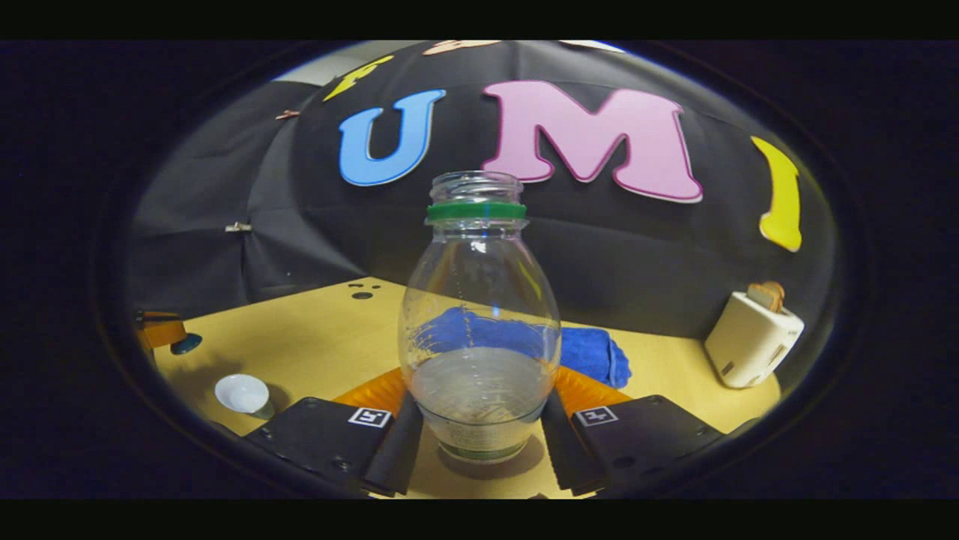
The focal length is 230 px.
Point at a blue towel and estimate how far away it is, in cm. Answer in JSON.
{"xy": [590, 355], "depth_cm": 32.4}
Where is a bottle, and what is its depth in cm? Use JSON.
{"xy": [477, 313], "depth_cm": 7.6}
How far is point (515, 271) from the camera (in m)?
0.08
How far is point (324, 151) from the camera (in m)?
0.34
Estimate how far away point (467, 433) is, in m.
0.08
